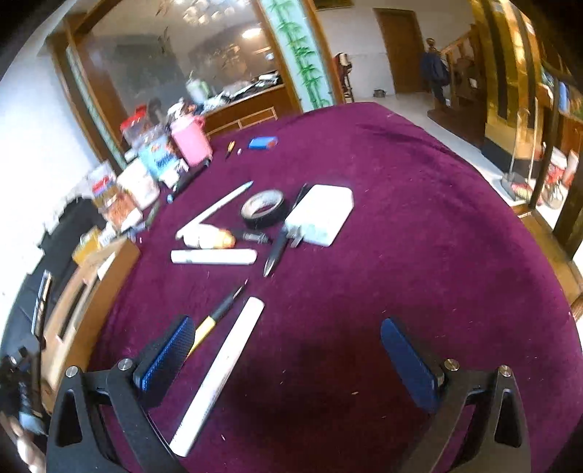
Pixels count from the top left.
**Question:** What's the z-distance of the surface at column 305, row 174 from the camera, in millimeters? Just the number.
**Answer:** 317

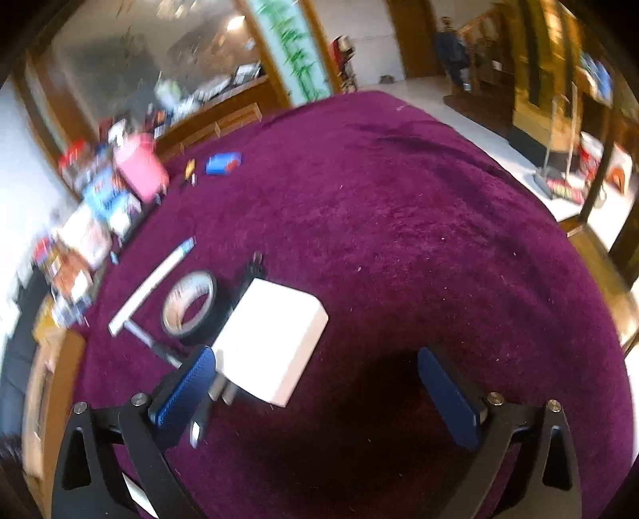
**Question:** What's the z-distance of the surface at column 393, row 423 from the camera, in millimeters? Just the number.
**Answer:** 96

